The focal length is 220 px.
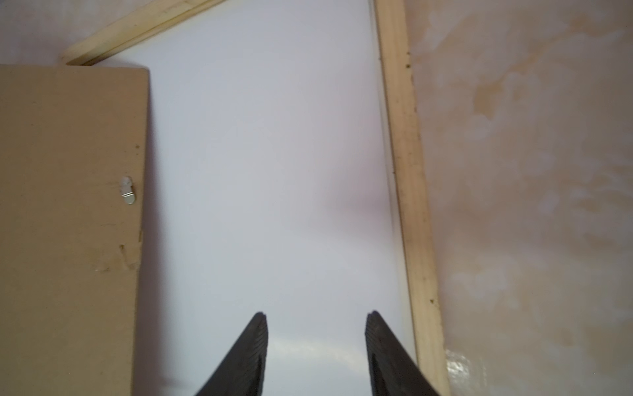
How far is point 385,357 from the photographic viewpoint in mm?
69

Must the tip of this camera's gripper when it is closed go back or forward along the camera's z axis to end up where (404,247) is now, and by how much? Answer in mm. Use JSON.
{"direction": "forward", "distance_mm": 43}

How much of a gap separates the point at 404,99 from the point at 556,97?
0.268 ft

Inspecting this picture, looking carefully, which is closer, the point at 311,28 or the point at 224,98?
the point at 311,28

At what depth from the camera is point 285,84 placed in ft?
0.561

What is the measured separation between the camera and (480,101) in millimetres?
134

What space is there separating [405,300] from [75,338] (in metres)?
0.255

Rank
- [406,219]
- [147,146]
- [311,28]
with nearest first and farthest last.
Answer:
[406,219] < [311,28] < [147,146]

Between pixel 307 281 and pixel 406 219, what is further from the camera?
pixel 307 281

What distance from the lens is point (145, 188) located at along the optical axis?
0.705 ft

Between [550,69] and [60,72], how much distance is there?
0.380m

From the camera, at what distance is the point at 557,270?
0.122 metres

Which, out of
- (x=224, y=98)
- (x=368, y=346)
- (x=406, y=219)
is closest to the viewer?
(x=368, y=346)

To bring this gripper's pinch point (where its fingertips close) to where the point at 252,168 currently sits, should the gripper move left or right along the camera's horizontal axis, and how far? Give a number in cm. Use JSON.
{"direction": "left", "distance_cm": 4.9}

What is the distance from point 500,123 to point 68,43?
1.431ft

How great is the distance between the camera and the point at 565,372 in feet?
0.399

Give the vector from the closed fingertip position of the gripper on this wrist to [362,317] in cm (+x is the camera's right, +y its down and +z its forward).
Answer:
(3.5, 2.7, 6.0)

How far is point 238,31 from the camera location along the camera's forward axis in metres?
0.183

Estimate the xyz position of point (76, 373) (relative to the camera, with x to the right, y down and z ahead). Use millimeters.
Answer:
(-186, 128, 172)

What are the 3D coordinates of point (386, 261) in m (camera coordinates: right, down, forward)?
(0.049, 0.040, 0.150)

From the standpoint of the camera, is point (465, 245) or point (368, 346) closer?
point (368, 346)

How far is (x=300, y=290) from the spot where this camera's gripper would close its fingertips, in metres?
0.076

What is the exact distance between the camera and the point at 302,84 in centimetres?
16.7

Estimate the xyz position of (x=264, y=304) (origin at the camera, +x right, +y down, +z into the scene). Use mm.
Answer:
(-40, 79, 177)

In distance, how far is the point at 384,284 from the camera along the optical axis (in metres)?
0.151

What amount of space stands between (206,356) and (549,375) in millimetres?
241

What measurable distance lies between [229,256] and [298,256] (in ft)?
0.205
